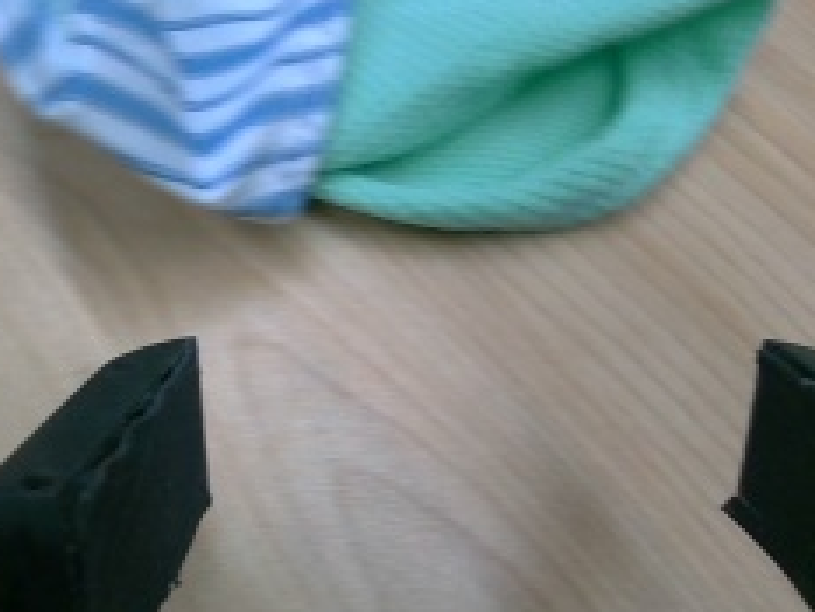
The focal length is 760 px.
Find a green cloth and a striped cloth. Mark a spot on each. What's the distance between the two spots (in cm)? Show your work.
Green cloth: at (554, 33), depth ≈ 14.0 cm
Striped cloth: at (166, 22), depth ≈ 12.3 cm
Difference in the image plane ≈ 6.7 cm
Depth difference = 14.0 − 12.3 = 1.7 cm
Straight-line distance = √(difference in the image plane² + depth difference²) = √(6.7² + 1.7²) = 6.9 cm
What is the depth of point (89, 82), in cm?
11.6
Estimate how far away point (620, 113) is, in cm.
15.0
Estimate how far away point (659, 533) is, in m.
0.127
